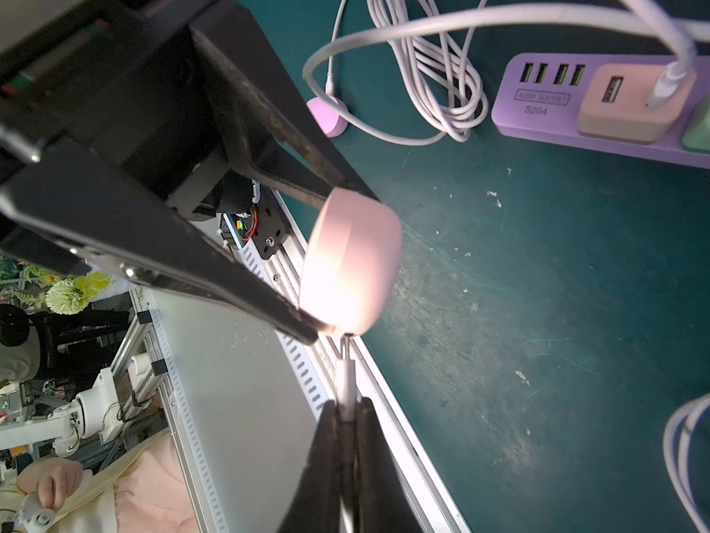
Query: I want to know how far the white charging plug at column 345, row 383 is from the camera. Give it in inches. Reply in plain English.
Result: Depth: 4 inches.
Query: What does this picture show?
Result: A black gripper holds a small pale pink object with a white cable's plug at its lower end, above a dark green work surface with a power strip and coiled white cables.
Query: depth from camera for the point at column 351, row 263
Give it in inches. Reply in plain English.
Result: Roughly 3 inches from the viewpoint.
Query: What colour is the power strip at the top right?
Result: Purple, or lilac
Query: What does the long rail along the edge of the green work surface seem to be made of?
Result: Metal, probably aluminium
